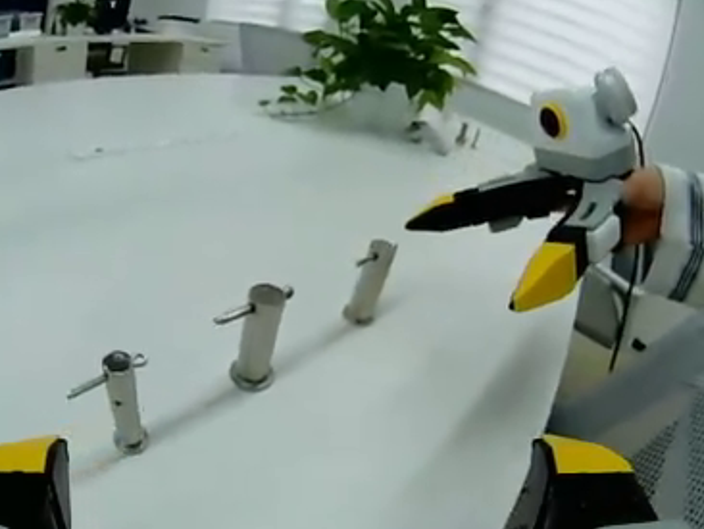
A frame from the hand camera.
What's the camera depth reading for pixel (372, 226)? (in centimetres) approx. 47.1 cm
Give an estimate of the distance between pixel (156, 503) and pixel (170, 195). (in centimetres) approx. 33.1 cm
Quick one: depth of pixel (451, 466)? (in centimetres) approx. 22.2 cm
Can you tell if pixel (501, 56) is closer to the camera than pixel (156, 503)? no
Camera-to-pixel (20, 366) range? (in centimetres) approx. 17.6 cm
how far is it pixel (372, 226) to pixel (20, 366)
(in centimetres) approx. 38.1 cm
